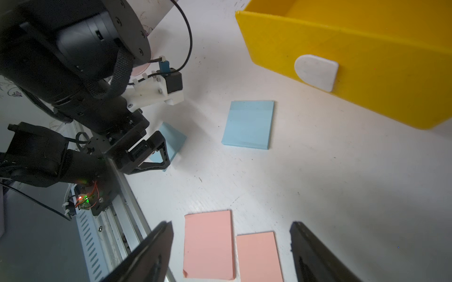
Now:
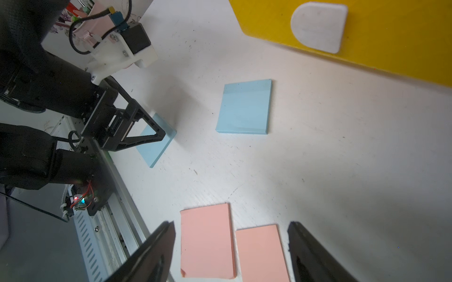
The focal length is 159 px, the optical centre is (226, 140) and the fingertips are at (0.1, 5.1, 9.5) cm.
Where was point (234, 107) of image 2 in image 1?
[239, 122]
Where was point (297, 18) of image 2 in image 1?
[300, 63]
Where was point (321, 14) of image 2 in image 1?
[319, 64]
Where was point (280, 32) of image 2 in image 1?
[285, 68]
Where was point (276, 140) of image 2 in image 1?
[276, 155]
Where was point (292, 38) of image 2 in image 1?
[294, 74]
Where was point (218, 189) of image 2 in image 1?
[221, 197]
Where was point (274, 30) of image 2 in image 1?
[280, 65]
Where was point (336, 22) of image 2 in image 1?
[330, 71]
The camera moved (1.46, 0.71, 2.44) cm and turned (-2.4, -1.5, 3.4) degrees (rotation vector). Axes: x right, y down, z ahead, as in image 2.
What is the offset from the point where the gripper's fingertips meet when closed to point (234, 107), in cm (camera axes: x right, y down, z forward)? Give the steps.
Same point in image 1: (239, 122)
Lens distortion: small
Corrected for the turn = (239, 122) rotated by (2.4, 1.5, -3.4) degrees = (242, 114)
Shift in x = 242 - 234 = 8 px, too small to triangulate
Depth by eye: about 24.5 cm
Right of the camera: about 1.2 cm
Down from the camera: about -4.8 cm
Offset = (right, down, depth) - fingertips = (1.2, -4.8, 24.5) - (0.1, 5.1, 9.5) = (1.1, -9.9, 15.0) cm
Would the fingertips close on that exact spot? no
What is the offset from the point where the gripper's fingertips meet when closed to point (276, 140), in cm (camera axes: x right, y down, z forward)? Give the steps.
Same point in image 1: (276, 155)
Lens distortion: small
Corrected for the turn = (276, 155) rotated by (2.4, 1.5, -3.4) degrees = (281, 145)
Shift in x = 281 - 276 = 5 px, too small to triangulate
Depth by eye: about 21.0 cm
Right of the camera = (x - centre x) * depth / focal length = (276 - 226) * 21.0 / 159 = 6.6 cm
Down from the camera = (y - centre y) * depth / focal length = (140 - 140) * 21.0 / 159 = 0.0 cm
Offset = (right, down, depth) - fingertips = (6.6, 0.0, 21.0) - (0.1, 5.1, 9.5) = (6.5, -5.1, 11.5) cm
Would the fingertips close on that exact spot? no
